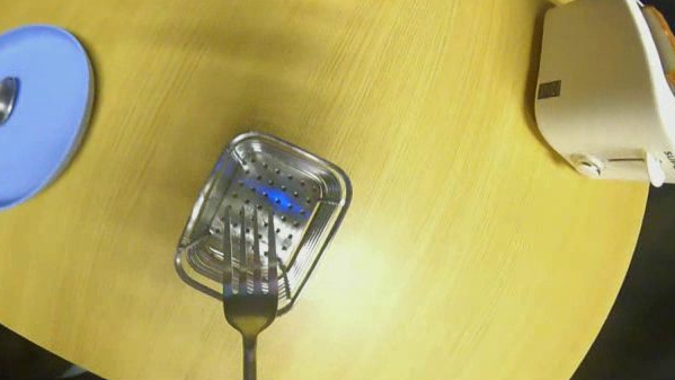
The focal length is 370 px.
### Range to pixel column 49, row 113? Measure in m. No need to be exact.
It's roughly 0.25 metres from the lens.

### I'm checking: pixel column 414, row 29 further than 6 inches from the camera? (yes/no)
yes

